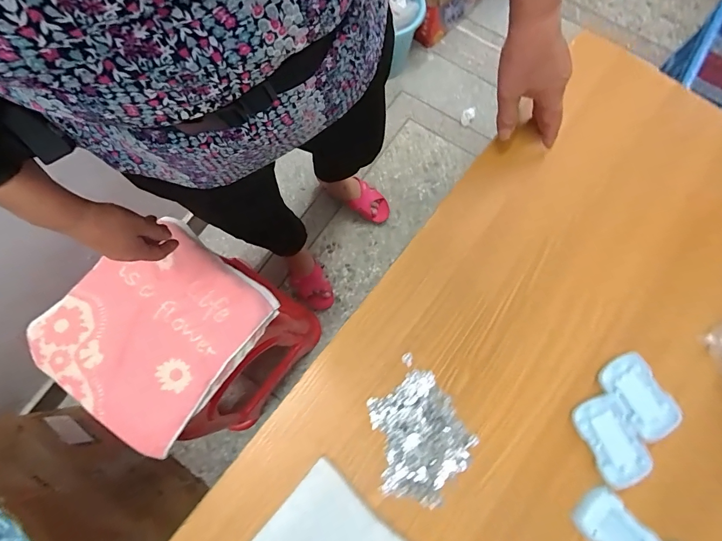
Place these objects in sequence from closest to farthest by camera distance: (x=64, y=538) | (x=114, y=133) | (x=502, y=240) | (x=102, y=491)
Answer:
1. (x=114, y=133)
2. (x=502, y=240)
3. (x=64, y=538)
4. (x=102, y=491)

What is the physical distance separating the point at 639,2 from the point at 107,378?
7.856 ft

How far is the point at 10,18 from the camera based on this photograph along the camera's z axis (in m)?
0.16

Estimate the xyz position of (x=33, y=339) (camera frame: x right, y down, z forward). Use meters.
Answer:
(-0.604, 0.127, 0.689)

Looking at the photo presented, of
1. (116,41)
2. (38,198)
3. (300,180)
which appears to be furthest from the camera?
(300,180)

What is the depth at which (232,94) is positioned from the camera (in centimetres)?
28.0

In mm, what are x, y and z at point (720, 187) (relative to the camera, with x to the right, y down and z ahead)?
(485, -112, 502)

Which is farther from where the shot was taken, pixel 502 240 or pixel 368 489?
pixel 502 240

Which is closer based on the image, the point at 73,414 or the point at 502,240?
the point at 502,240

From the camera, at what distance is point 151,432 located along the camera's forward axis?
25.67 inches

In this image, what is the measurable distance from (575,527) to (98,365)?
765mm

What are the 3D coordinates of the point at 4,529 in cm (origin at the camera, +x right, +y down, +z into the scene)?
(-88.0, 63.9, 92.0)

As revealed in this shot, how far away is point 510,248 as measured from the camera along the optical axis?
18.61 inches

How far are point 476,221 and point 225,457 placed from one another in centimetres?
104.3

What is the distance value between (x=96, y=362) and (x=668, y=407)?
0.87 meters

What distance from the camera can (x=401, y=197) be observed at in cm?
130.1

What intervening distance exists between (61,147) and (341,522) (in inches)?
19.15

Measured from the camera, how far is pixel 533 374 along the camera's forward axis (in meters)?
0.44

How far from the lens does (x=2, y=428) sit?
79.4 cm

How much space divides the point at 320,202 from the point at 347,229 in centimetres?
13.7

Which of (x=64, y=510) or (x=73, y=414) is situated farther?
(x=73, y=414)

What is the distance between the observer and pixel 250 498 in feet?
1.31

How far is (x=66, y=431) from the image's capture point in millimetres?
905
